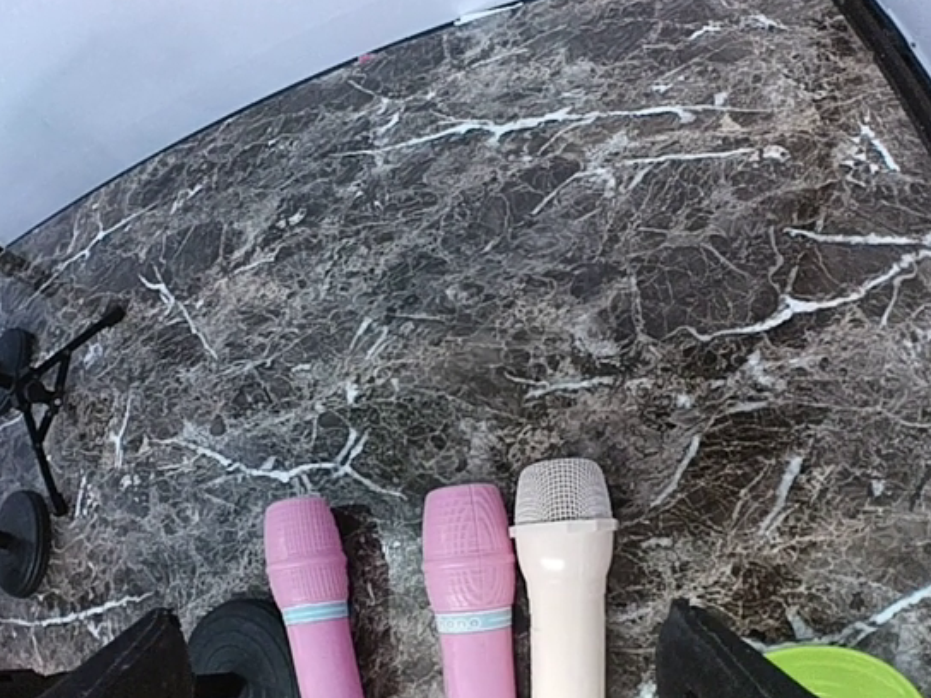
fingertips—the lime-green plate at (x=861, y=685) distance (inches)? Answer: 9.1 inches
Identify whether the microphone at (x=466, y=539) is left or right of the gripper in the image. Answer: right
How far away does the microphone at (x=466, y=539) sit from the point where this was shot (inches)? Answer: 10.1 inches
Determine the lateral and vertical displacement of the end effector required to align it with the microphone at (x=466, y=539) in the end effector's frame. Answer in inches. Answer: 0.8 inches to the right; 4.0 inches down
